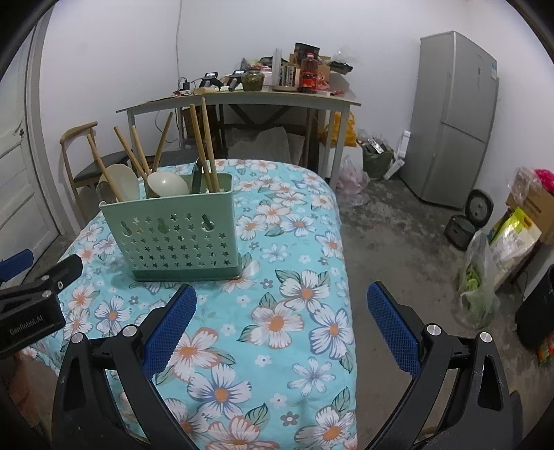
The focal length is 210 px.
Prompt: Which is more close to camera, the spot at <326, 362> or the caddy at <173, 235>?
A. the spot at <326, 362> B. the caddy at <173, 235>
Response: A

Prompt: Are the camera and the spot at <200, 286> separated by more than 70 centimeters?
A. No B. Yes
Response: A

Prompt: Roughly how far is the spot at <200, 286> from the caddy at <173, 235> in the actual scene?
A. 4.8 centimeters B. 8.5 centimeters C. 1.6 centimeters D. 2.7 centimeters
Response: B

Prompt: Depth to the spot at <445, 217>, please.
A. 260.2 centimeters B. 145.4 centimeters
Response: B

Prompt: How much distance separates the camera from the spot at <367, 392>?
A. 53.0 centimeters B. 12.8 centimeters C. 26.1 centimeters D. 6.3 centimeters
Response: A

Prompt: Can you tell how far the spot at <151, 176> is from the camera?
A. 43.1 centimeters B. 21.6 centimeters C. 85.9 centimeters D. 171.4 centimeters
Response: B

